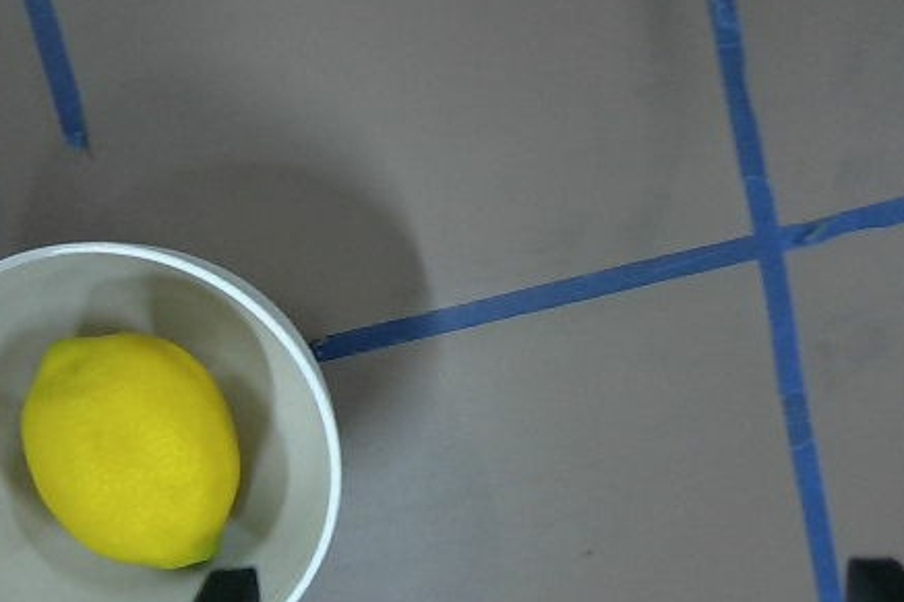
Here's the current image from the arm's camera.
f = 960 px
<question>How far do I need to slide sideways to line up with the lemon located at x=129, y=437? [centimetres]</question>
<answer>Left by 12.9 cm</answer>
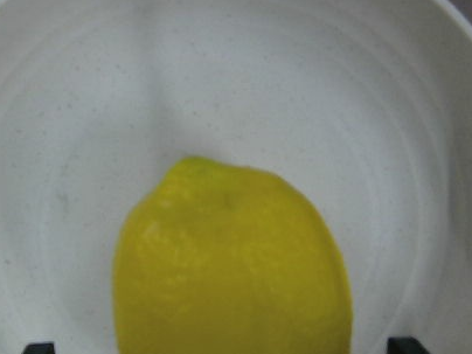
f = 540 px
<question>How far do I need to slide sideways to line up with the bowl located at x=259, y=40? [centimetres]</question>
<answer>Right by 1.5 cm</answer>
